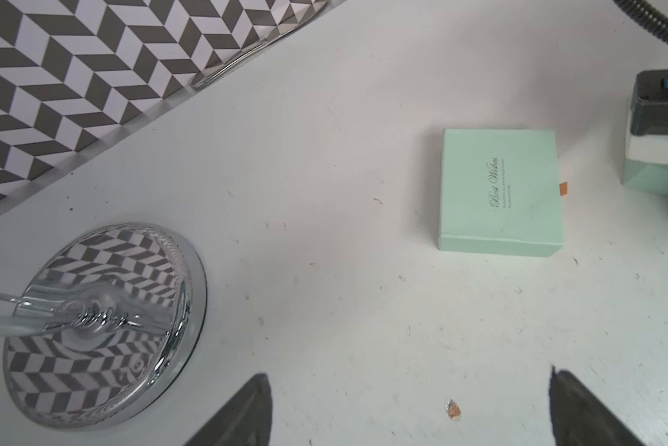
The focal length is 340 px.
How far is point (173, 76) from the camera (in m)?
0.367
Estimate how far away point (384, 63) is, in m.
0.362
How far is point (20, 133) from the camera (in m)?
0.317
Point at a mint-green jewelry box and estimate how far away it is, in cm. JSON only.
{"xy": [501, 210], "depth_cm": 24.8}
